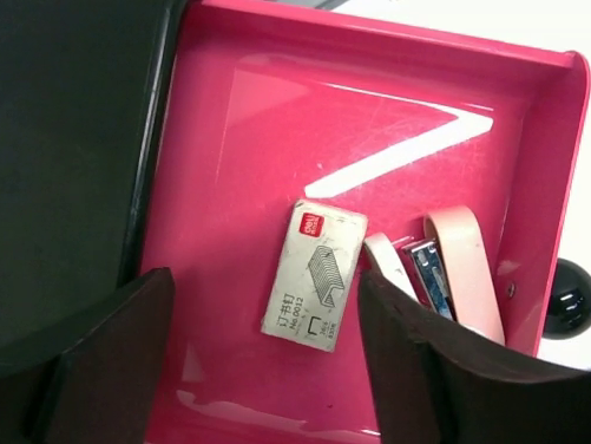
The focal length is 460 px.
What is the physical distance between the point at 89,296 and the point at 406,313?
0.103 metres

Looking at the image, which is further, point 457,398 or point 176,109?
point 176,109

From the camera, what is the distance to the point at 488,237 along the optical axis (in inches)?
7.23

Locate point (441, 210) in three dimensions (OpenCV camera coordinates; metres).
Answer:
(0.056, -0.004, 0.178)

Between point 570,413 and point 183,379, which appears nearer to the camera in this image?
point 570,413

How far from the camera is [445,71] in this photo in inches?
7.06

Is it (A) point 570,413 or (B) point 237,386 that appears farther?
(B) point 237,386

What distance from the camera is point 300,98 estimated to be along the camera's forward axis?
0.615ft

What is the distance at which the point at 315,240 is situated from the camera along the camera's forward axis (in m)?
0.178

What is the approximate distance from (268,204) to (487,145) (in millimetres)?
90

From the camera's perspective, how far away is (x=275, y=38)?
179 mm

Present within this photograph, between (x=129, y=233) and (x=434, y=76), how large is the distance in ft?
0.423

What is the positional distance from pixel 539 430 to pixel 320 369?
14.2cm

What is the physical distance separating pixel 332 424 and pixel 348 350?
32 mm

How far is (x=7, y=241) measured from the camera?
0.162 metres

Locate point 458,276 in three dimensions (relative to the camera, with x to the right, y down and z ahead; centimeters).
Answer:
(5.9, 2.0, 16.9)

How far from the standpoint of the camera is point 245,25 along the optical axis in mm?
174

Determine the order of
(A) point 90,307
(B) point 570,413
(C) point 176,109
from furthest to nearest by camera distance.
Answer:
(C) point 176,109 > (A) point 90,307 > (B) point 570,413

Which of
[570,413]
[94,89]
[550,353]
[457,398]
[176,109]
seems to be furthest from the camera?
[550,353]

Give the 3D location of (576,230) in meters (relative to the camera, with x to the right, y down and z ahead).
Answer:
(0.162, 0.005, 0.270)

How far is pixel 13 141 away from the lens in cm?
16.2

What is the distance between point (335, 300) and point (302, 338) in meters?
0.020

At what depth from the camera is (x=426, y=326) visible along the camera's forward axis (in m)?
0.095
